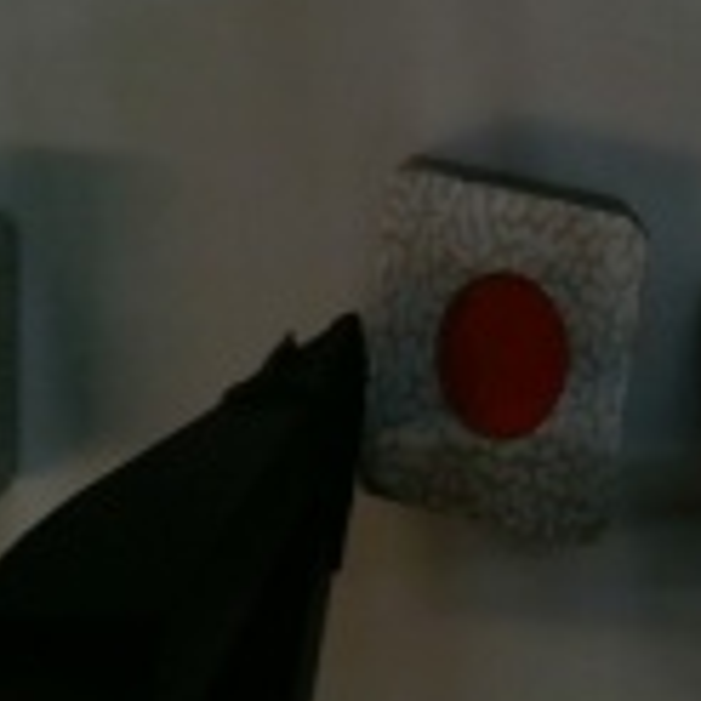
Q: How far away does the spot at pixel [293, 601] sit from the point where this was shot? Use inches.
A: 4.8 inches
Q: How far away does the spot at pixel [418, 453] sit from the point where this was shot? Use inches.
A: 5.2 inches
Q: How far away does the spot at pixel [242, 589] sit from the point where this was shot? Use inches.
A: 3.7 inches
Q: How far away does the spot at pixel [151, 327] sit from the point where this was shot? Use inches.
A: 6.4 inches
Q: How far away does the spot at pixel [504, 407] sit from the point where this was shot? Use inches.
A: 5.0 inches
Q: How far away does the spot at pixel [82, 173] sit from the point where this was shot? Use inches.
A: 6.3 inches
